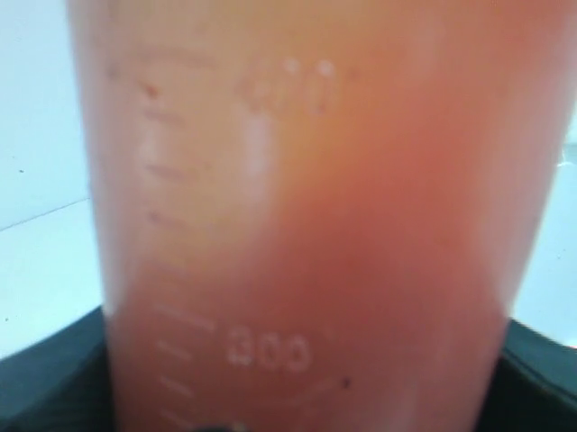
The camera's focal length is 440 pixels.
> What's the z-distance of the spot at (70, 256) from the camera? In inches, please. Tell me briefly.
The spot at (70, 256) appears at a camera distance of 16.6in.
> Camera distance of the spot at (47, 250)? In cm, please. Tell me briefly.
The camera sees the spot at (47, 250) at a depth of 43.7cm.
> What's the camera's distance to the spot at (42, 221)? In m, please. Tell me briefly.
The spot at (42, 221) is at a depth of 0.464m.
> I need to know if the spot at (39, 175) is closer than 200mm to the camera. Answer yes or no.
No.
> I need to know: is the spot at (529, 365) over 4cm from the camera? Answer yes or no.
Yes.
